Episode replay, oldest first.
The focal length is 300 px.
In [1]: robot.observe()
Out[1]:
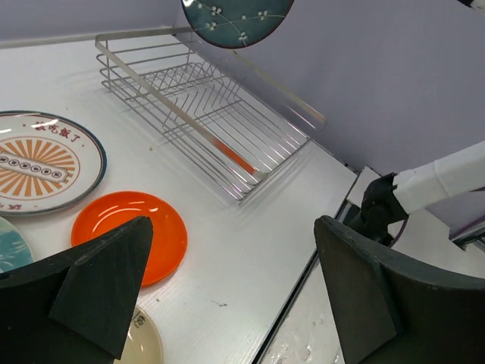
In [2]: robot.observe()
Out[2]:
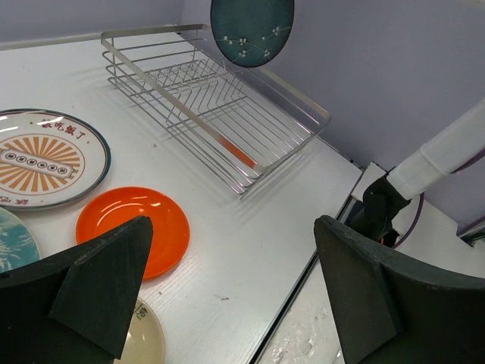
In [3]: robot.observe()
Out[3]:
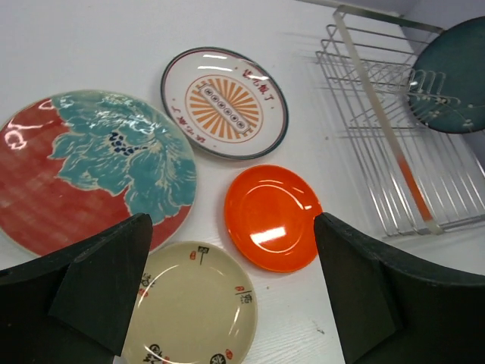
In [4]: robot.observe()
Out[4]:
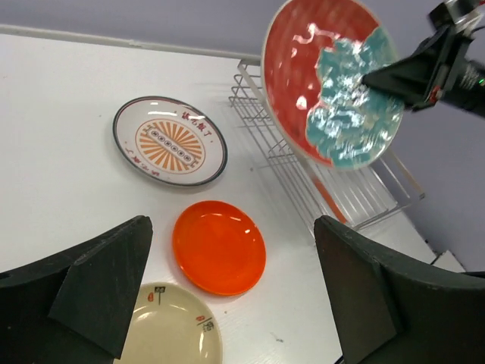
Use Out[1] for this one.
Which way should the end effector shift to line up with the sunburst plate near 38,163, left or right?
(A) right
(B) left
B
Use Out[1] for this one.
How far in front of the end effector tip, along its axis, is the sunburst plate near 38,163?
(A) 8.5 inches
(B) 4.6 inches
A
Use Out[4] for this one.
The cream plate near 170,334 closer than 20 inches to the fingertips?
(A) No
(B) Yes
B
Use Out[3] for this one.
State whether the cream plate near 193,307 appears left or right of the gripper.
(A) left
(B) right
A
